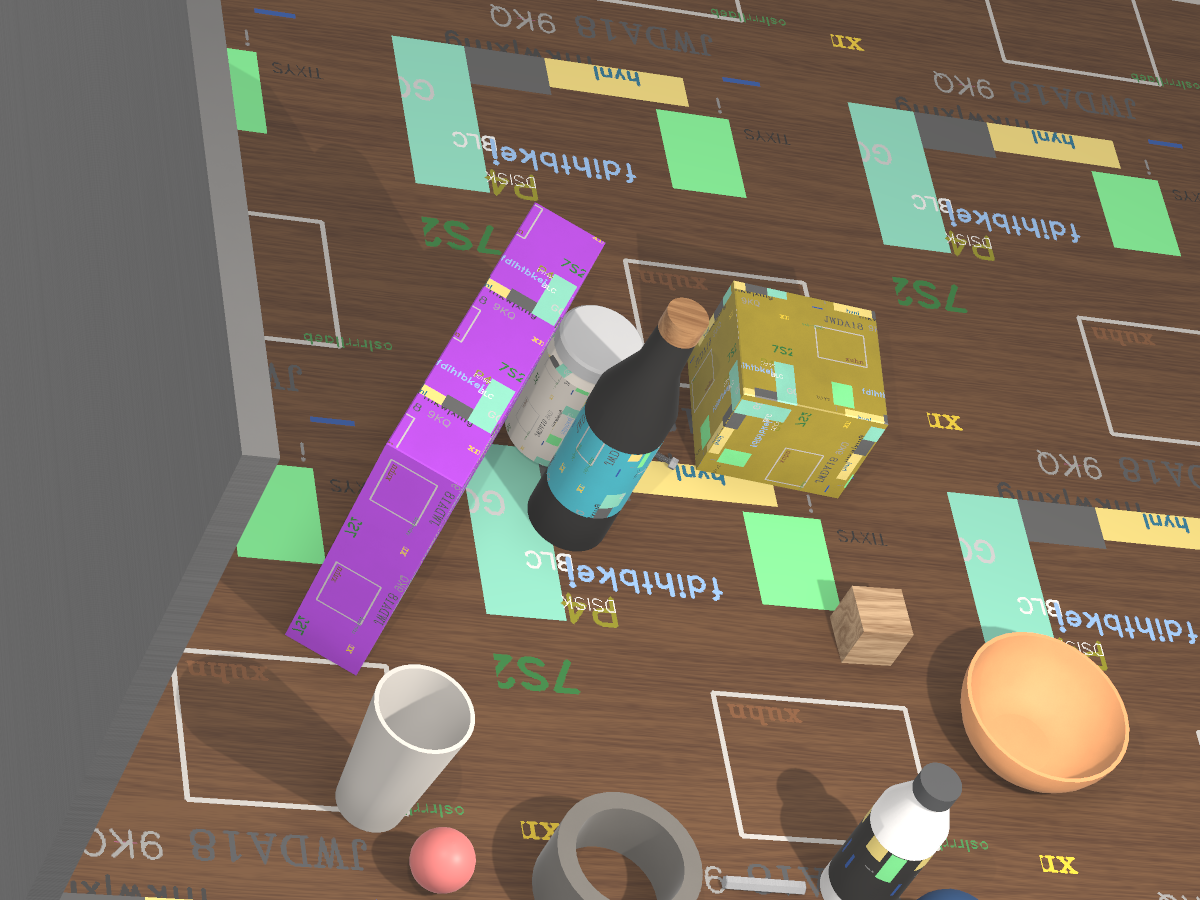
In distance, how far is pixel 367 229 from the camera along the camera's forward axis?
111.56 inches

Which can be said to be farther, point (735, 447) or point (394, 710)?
point (735, 447)

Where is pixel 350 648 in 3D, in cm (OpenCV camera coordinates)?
(-16.6, 13.2, 256.3)

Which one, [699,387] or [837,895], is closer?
[837,895]

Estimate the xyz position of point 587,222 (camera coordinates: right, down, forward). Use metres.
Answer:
(-0.009, -0.172, 2.922)

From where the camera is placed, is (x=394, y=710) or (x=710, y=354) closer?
(x=394, y=710)

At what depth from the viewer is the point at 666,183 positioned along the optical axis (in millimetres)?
2980

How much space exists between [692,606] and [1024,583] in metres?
0.28

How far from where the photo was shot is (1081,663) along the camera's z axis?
2.77m

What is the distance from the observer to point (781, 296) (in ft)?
9.23

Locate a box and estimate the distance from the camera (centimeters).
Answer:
[786,390], 275.8 centimeters

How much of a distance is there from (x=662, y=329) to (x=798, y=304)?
269mm

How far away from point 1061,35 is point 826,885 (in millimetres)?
954

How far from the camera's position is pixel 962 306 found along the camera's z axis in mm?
3017

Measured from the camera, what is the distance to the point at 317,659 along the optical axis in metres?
2.58

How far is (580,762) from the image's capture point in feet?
8.54

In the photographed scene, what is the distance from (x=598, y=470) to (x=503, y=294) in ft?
0.57

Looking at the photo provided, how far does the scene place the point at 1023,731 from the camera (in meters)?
2.76

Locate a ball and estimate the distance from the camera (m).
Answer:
(442, 860), 2.466 m
